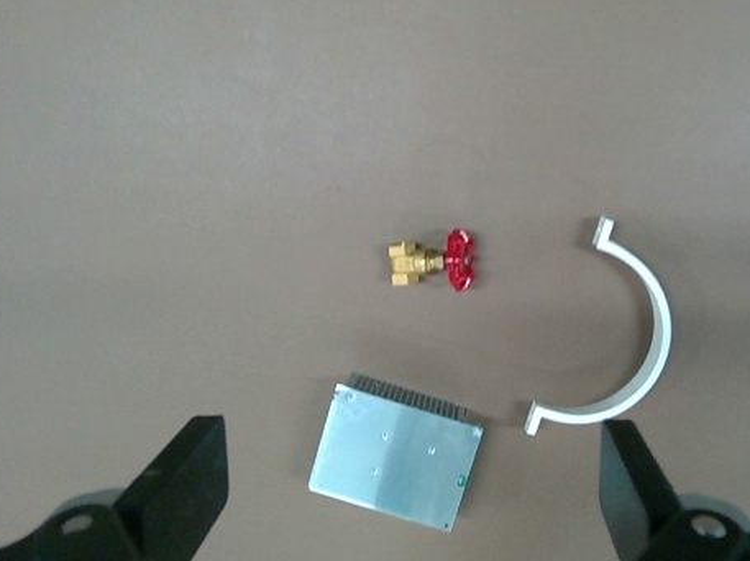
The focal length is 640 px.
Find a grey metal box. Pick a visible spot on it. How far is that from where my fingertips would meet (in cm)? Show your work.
Where the fingertips would meet: pixel (413, 454), depth ≈ 16.4 cm
Grey metal box: pixel (399, 448), depth ≈ 54.0 cm
Forward = object depth − fingertip depth = 54.0 − 16.4 = 37.6 cm
Right of the fingertips ≈ -3.5 cm
Down from the fingertips ≈ 13.8 cm
Straight-line distance = √(forward² + right² + down²) = √(37.6² + (-3.5)² + 13.8²) = 40.2 cm
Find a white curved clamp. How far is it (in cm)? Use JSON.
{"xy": [573, 415], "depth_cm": 54.7}
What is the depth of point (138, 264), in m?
0.574
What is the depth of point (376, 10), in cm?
55.1
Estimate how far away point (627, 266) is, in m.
0.560
